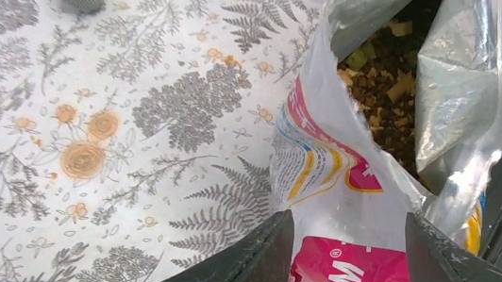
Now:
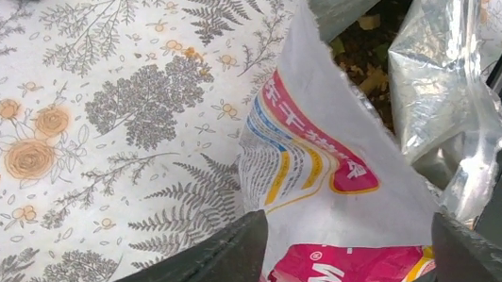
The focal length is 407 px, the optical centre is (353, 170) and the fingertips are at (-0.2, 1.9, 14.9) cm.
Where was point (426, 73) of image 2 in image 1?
[454, 76]
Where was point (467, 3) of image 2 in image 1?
[495, 8]
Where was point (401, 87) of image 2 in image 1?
[426, 91]
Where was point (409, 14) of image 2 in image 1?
[437, 19]
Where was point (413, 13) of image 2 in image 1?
[440, 18]
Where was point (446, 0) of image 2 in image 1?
[474, 3]
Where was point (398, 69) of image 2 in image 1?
[425, 73]
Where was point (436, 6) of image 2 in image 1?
[463, 9]
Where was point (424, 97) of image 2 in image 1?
[448, 100]
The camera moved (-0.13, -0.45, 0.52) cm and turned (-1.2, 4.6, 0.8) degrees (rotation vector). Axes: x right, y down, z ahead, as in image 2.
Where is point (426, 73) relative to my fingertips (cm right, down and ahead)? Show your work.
Same point in image 1: (454, 76)
Lens distortion: small
Corrected for the turn = (454, 76) rotated by (1.2, -4.6, -0.8) degrees = (419, 67)
Disparity in x = 419 − 426 = -7 px, too small to triangulate
Depth ≈ 24.1 cm
Right of the camera = (x − centre x) × depth / focal length = (426 − 353) × 24.1 / 407 = 4.3 cm
Down from the camera = (y − centre y) × depth / focal length = (73 − 170) × 24.1 / 407 = -5.7 cm
Offset = (right, down, depth) − fingertips = (4.3, -5.7, 24.1) − (-0.2, 1.9, 14.9) = (4.5, -7.6, 9.2) cm
Between the fingers? no
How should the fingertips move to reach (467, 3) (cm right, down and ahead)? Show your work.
Same point in image 1: (495, 8)
Lens distortion: small
Corrected for the turn = (495, 8) rotated by (1.2, -4.6, -0.8) degrees = (458, 0)
Disparity in x = 458 − 467 = -9 px, too small to triangulate
Depth ≈ 24.1 cm
Right of the camera = (x − centre x) × depth / focal length = (467 − 353) × 24.1 / 407 = 6.8 cm
Down from the camera = (y − centre y) × depth / focal length = (3 − 170) × 24.1 / 407 = -9.9 cm
Offset = (right, down, depth) − fingertips = (6.8, -9.9, 24.1) − (-0.2, 1.9, 14.9) = (7.0, -11.8, 9.2) cm
Between the fingers? no
